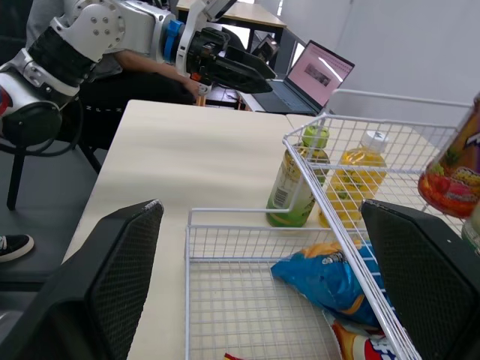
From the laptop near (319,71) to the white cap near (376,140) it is 35 inches.
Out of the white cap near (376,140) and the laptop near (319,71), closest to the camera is the white cap.
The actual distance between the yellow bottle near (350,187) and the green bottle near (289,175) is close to 3 inches.
